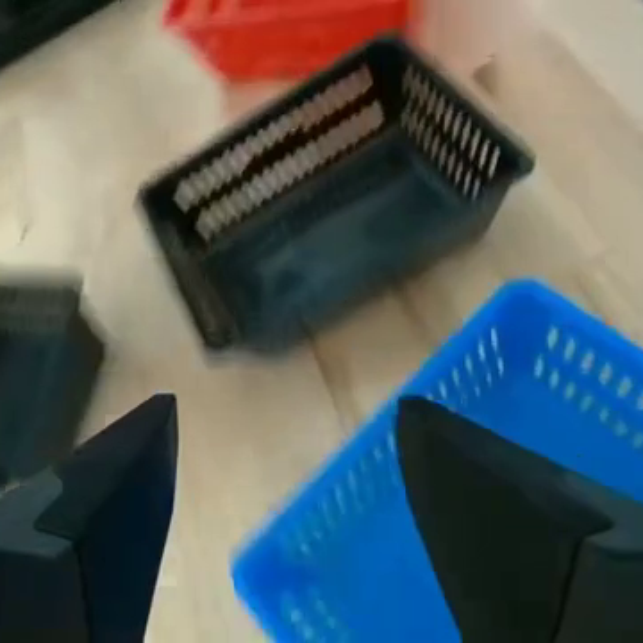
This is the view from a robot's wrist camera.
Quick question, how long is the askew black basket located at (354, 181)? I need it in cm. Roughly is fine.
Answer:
approx. 15 cm
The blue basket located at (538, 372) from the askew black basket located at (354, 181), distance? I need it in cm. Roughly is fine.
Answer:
approx. 14 cm
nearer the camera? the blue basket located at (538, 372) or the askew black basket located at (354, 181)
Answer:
the blue basket
